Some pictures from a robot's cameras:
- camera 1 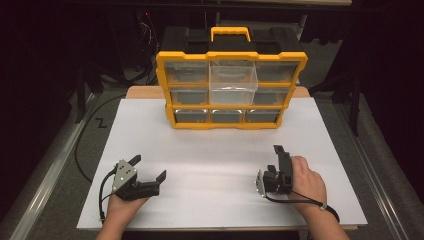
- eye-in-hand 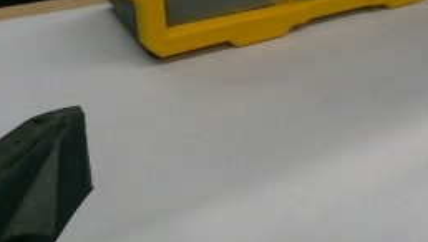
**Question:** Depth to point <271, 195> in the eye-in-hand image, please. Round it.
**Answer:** Maybe 18 cm.

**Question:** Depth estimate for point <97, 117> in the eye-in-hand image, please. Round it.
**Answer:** Roughly 23 cm from the viewpoint.

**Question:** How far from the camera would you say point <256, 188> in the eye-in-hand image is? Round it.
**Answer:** About 18 cm.

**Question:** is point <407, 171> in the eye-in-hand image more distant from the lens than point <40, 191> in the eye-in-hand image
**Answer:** yes

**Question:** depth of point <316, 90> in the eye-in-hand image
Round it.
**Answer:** It's 25 cm away.

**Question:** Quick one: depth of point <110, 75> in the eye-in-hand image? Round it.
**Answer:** 27 cm from the camera.

